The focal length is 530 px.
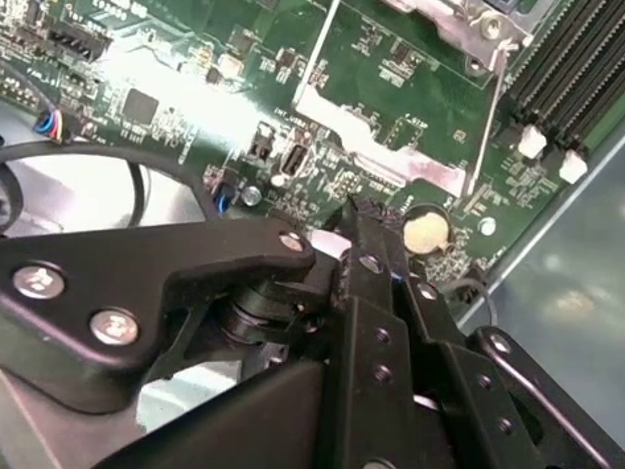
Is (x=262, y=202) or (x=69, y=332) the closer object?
(x=69, y=332)

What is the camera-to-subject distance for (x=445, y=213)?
0.717 ft

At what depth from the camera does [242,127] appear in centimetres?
20.3

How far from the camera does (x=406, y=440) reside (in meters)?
0.070

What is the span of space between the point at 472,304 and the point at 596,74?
107mm

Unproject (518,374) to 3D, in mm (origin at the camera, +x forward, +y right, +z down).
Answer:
(106, 43, 29)

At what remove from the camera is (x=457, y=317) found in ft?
0.801

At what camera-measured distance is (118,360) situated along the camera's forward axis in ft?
0.212

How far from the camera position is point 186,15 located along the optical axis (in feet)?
0.599

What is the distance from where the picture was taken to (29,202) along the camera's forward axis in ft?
0.767

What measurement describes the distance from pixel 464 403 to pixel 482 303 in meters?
0.159

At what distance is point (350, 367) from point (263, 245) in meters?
0.037

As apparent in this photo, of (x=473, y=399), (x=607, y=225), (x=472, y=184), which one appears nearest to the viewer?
(x=473, y=399)

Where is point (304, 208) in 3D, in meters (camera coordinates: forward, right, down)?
(0.220, -0.003, -0.011)

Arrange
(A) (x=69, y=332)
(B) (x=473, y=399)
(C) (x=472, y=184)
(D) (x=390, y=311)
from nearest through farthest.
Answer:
(A) (x=69, y=332) → (B) (x=473, y=399) → (D) (x=390, y=311) → (C) (x=472, y=184)

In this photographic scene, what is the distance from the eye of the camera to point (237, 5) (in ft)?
0.594

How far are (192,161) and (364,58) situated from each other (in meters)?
0.077

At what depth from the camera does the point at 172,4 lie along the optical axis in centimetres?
18.1

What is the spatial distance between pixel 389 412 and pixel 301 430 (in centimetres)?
1.3

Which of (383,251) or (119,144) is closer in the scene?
(383,251)

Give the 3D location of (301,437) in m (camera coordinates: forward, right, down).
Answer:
(0.071, -0.001, 0.028)

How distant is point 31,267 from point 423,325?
0.076 metres

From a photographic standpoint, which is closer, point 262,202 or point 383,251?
point 383,251
